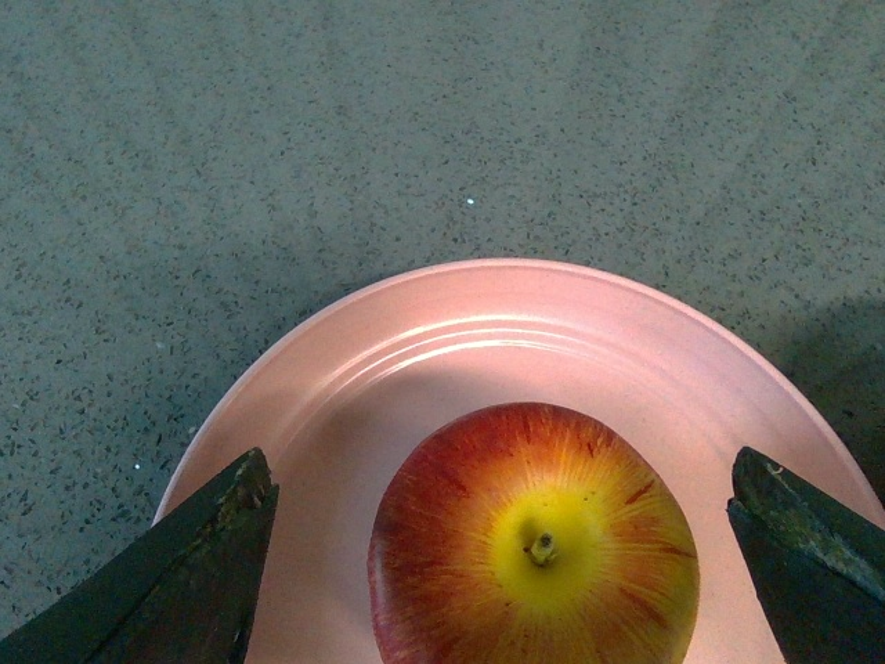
Which side of the plate at (x=432, y=345) are the gripper jaws on in the image, right or left? -> right
Compared with the apple, is the plate at (x=432, y=345) farther from the camera or closer to it? -> farther
To put the apple at the plate at (x=432, y=345), which way in the frame must it move? Answer with up or down. -> up
